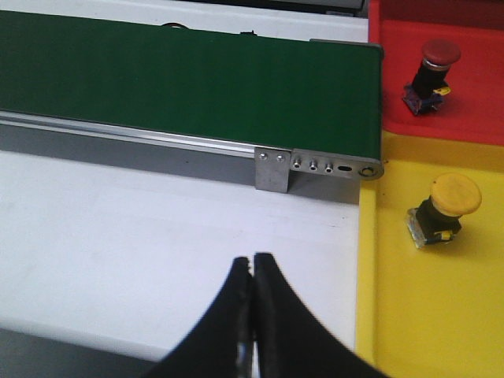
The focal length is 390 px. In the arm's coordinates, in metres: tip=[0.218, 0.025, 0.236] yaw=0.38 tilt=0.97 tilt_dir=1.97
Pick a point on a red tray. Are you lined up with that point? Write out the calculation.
Red tray: pixel (469, 116)
Where the gripper would land, going straight down: below the picture
Gap right in the picture ≈ 0.241 m
Gap up in the picture ≈ 0.275 m
Picture right, in the arm's axes = (cos(yaw), sin(yaw)) = (cos(0.38), sin(0.38)) = (0.929, 0.371)
Picture up, in the arm's axes = (-sin(yaw), cos(yaw)) = (-0.371, 0.929)
Move = gap right × picture right + gap up × picture up = 0.241 × (0.929, 0.371) + 0.275 × (-0.371, 0.929) = (0.122, 0.345) m
Target = tip + move = (0.218, 0.025) + (0.122, 0.345) = (0.340, 0.370) m
Distance to move = √(0.122² + 0.345²) = 0.366 m
Lined up (within 0.02 m)? 0.366 ≥ 0.02, so no
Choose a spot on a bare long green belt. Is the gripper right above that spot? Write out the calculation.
Bare long green belt: pixel (294, 105)
Where the gripper would land, going straight down: below the picture
Gap right in the picture ≈ 0.035 m
Gap up in the picture ≈ 0.230 m
Picture right, in the arm's axes = (cos(yaw), sin(yaw)) = (cos(0.38), sin(0.38)) = (0.929, 0.371)
Picture up, in the arm's axes = (-sin(yaw), cos(yaw)) = (-0.371, 0.929)
Move = gap right × picture right + gap up × picture up = 0.035 × (0.929, 0.371) + 0.230 × (-0.371, 0.929) = (-0.053, 0.227) m
Target = tip + move = (0.218, 0.025) + (-0.053, 0.227) = (0.165, 0.252) m
Distance to move = √((-0.053)² + 0.227²) = 0.233 m
Lined up (within 0.02 m)? 0.233 ≥ 0.02, so no
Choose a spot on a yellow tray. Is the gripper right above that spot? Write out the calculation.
Yellow tray: pixel (431, 301)
Where the gripper would land, going straight down: below the picture
Gap right in the picture ≈ 0.140 m
Gap up in the picture ≈ 0.066 m
Picture right, in the arm's axes = (cos(yaw), sin(yaw)) = (cos(0.38), sin(0.38)) = (0.929, 0.371)
Picture up, in the arm's axes = (-sin(yaw), cos(yaw)) = (-0.371, 0.929)
Move = gap right × picture right + gap up × picture up = 0.140 × (0.929, 0.371) + 0.066 × (-0.371, 0.929) = (0.106, 0.113) m
Target = tip + move = (0.218, 0.025) + (0.106, 0.113) = (0.324, 0.138) m
Distance to move = √(0.106² + 0.113²) = 0.155 m
Lined up (within 0.02 m)? 0.155 ≥ 0.02, so no
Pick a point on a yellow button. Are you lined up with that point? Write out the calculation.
Yellow button: pixel (455, 196)
Where the gripper would land, going straight down: below the picture
Gap right in the picture ≈ 0.151 m
Gap up in the picture ≈ 0.122 m
Picture right, in the arm's axes = (cos(yaw), sin(yaw)) = (cos(0.38), sin(0.38)) = (0.929, 0.371)
Picture up, in the arm's axes = (-sin(yaw), cos(yaw)) = (-0.371, 0.929)
Move = gap right × picture right + gap up × picture up = 0.151 × (0.929, 0.371) + 0.122 × (-0.371, 0.929) = (0.095, 0.169) m
Target = tip + move = (0.218, 0.025) + (0.095, 0.169) = (0.313, 0.194) m
Distance to move = √(0.095² + 0.169²) = 0.194 m
Lined up (within 0.02 m)? 0.194 ≥ 0.02, so no
